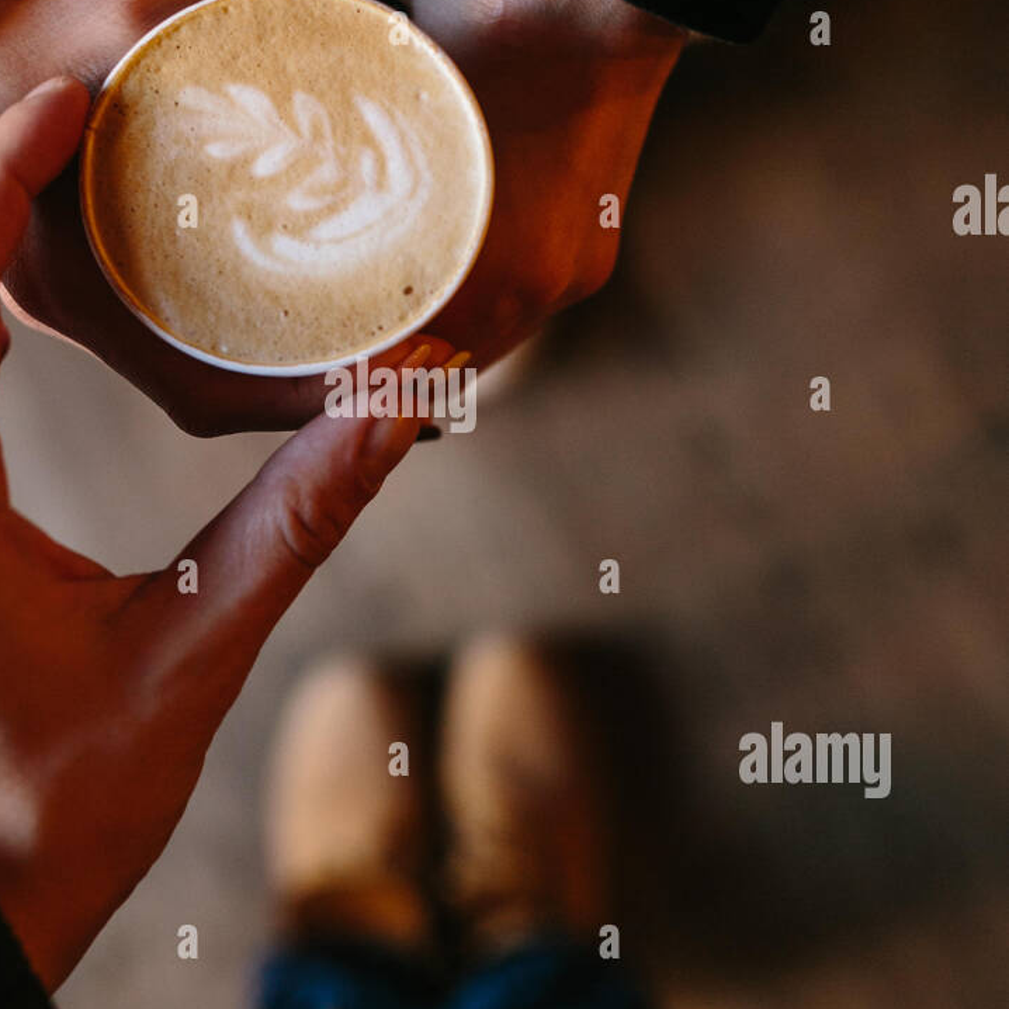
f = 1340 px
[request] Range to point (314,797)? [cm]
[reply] ~89 cm
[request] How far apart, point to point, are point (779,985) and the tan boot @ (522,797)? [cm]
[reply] ~21 cm
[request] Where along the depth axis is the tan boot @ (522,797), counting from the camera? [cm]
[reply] ~91 cm
